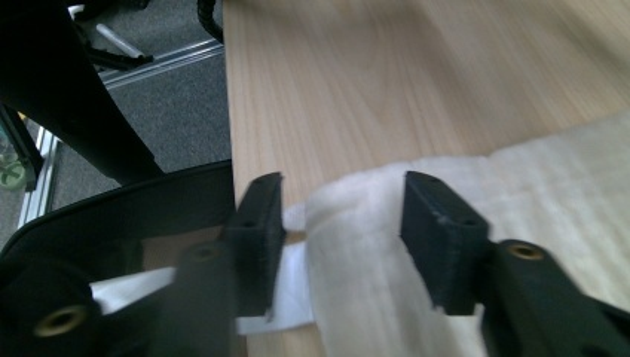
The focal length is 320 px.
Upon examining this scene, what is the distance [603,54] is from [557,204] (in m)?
0.08

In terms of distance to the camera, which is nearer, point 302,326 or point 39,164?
point 302,326

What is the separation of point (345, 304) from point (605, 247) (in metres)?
0.09

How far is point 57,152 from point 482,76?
135.9cm

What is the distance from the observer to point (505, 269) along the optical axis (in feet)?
0.20

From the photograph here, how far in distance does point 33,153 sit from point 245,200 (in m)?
1.30

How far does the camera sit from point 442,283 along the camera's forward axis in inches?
2.80

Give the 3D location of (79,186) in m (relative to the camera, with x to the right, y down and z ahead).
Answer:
(-0.751, 0.028, 1.025)

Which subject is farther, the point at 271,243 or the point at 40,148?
the point at 40,148

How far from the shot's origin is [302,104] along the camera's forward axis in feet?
0.53

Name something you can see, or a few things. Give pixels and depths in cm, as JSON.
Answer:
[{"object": "towel", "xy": [349, 246], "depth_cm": 12.6}]

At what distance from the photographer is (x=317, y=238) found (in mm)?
130

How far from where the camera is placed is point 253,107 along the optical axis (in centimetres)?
16.5

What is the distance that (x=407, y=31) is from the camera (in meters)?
0.17

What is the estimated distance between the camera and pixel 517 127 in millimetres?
135

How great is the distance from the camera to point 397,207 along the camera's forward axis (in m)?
0.13

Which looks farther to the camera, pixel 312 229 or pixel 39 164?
pixel 39 164

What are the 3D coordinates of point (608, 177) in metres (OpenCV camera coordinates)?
(0.110, 0.000, 0.120)
